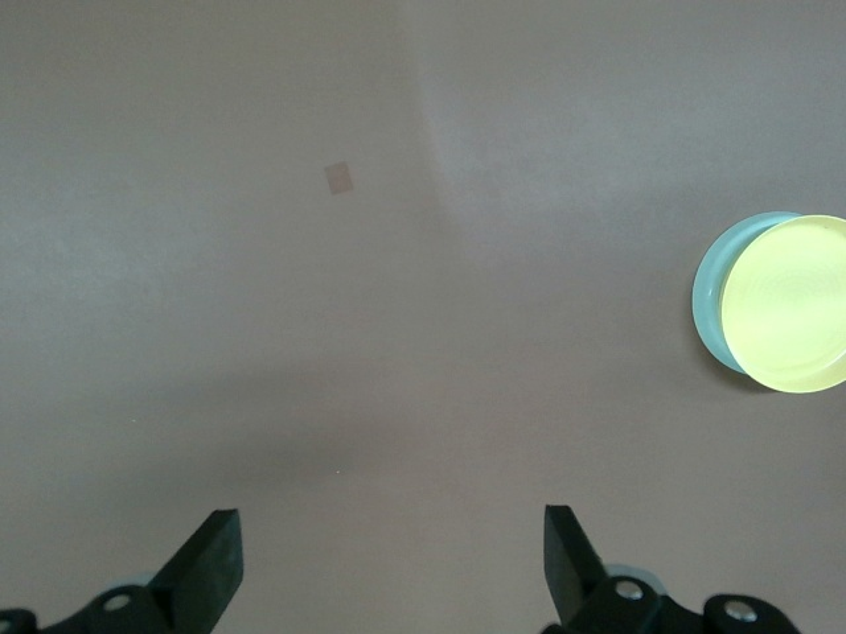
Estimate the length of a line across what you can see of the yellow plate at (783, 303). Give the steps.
Actual size ≈ 17.6 cm
Opposite edges: (783, 223), (783, 390)
Size in the image = 390 - 223 = 167 px
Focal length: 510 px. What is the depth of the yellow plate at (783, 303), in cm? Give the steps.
Distance = focal length * actual size / size in the image = 510 * 17.6 / 167 = 53.7 cm
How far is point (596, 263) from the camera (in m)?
0.550
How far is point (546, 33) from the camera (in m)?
0.518
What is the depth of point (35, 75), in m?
0.510
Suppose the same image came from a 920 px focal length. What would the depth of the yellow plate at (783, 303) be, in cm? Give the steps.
Distance = focal length * actual size / size in the image = 920 * 17.6 / 167 = 97.0 cm
